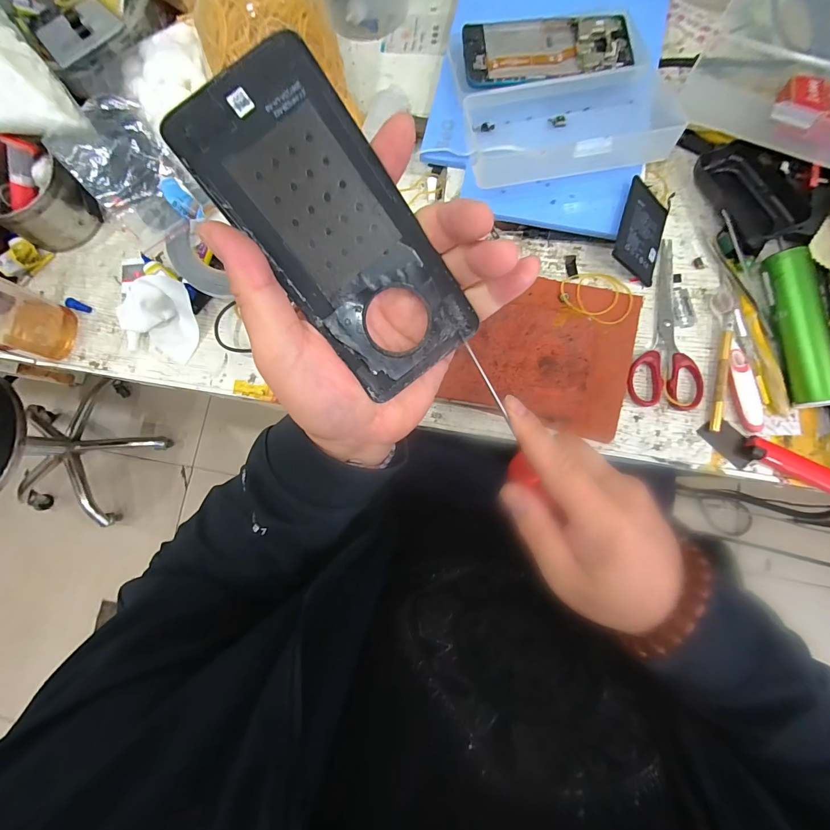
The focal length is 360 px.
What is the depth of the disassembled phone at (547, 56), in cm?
35.8
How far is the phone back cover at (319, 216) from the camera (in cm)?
17.8
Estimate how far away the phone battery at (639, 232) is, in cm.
35.5
